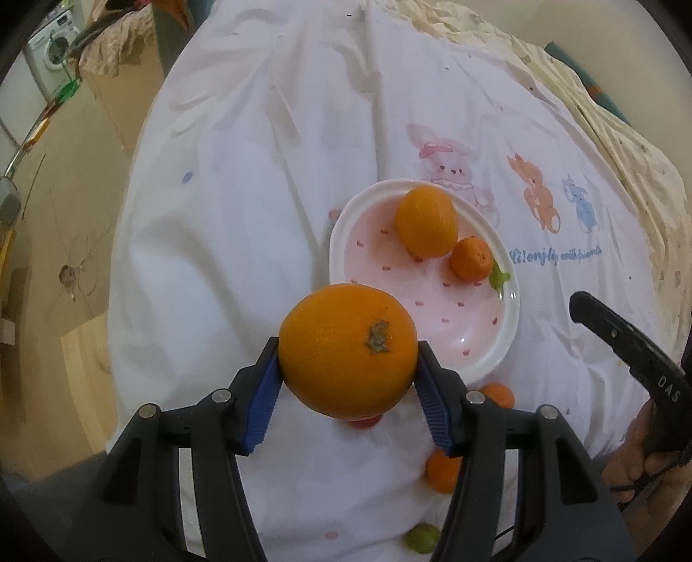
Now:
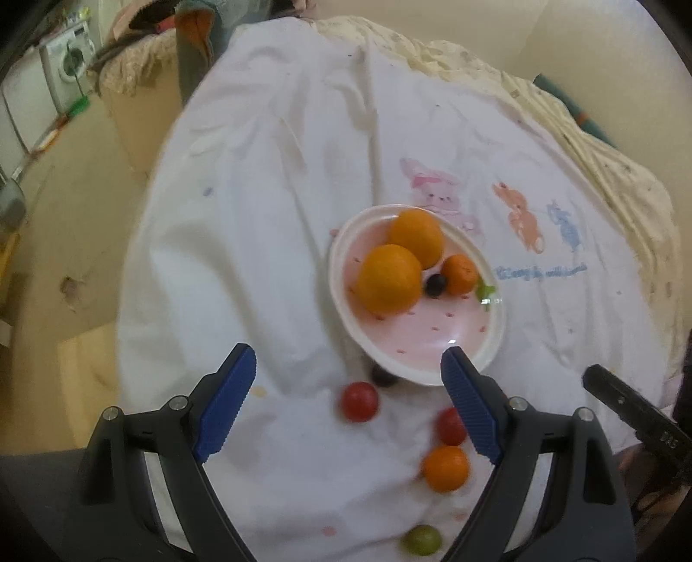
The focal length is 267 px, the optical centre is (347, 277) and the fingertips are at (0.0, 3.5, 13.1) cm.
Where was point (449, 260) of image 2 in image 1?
[462, 244]
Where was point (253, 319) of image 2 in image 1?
[242, 318]
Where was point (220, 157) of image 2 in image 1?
[203, 135]
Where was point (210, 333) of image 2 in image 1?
[198, 338]
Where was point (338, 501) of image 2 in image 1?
[341, 505]
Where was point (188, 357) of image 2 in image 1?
[176, 365]
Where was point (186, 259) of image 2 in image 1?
[168, 255]
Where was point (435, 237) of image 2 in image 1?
[447, 218]
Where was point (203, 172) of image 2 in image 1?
[184, 154]
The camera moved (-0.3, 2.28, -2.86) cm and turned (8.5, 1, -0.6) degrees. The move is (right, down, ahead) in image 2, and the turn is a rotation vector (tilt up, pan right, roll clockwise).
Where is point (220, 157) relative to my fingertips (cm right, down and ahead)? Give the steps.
Match in image 1: (203, 135)
Lens distortion: too large to triangulate
Depth ≈ 23.3 cm
Right of the camera ≈ -13.1 cm
Down from the camera ≈ -12.4 cm
Offset = (right, down, depth) - fingertips = (-13.1, -12.4, 23.3) - (0.0, 3.5, 13.1) = (-13.1, -15.9, 10.2) cm
Between the fingers? no
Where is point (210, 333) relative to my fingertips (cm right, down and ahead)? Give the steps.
Match in image 1: (198, 338)
Lens distortion: significant, but it mostly cancels in the depth
Without the rotation = (198, 338) rotated by (-8.5, -1, 0.6) degrees = (184, 381)
Disparity in y = 381 - 333 = 48 px
Pixels from centre = 381 - 277 = 104 px
Depth = (focal length * move down - pixels from centre * move ahead) / disparity = (267 * 2.28 - 104 * (-2.86)) / 48 = (608.76 - (-297.44)) / 48 = 906.2 / 48 = 18.9 cm
Right of the camera ≈ -10.9 cm
Down from the camera ≈ 4.5 cm
Offset = (right, down, depth) - fingertips = (-10.9, 4.5, 18.9) - (0.0, 3.5, 13.1) = (-10.9, 1.0, 5.8) cm
Between the fingers? no
